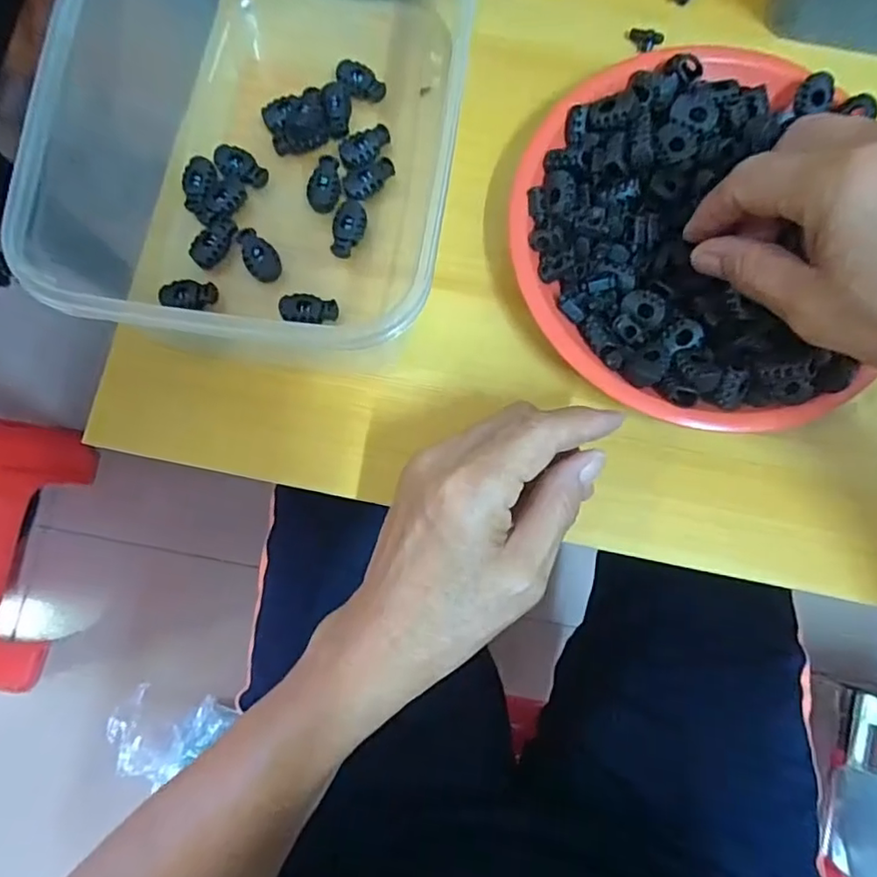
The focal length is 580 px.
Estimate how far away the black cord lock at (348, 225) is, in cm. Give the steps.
Edges: (356, 200), (339, 258)
True size ≈ 3.1 cm
Apparent size = √((356 − 339)² + (258 − 200)²) = 60 px
Distance = focal length × true size / apparent size = 580 × 3.1 / 60 = 30.0 cm
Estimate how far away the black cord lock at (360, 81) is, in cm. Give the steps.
Edges: (341, 61), (380, 101)
True size ≈ 3.1 cm
Apparent size = √((380 − 341)² + (101 − 61)²) = 56 px
Distance = focal length × true size / apparent size = 580 × 3.1 / 56 = 32.1 cm
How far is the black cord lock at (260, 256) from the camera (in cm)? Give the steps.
Edges: (240, 232), (276, 280)
True size ≈ 3.1 cm
Apparent size = √((276 − 240)² + (280 − 232)²) = 60 px
Distance = focal length × true size / apparent size = 580 × 3.1 / 60 = 30.0 cm
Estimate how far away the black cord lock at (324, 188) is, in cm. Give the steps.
Edges: (333, 156), (317, 213)
True size ≈ 3.1 cm
Apparent size = √((333 − 317)² + (213 − 156)²) = 59 px
Distance = focal length × true size / apparent size = 580 × 3.1 / 59 = 30.5 cm
